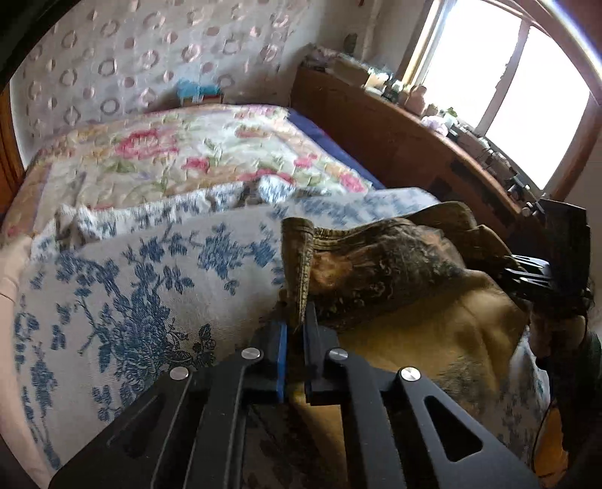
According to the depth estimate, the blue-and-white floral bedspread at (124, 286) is 0.12 m from the camera.
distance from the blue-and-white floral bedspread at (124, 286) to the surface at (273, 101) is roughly 2.00 m
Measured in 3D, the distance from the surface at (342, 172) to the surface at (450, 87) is 1.27 m.
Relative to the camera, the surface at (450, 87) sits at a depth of 1.04 m.
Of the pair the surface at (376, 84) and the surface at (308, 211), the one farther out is the surface at (376, 84).
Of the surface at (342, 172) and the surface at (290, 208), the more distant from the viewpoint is the surface at (342, 172).
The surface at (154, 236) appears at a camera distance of 0.15 m.
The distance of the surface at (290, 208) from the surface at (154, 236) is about 0.12 m.
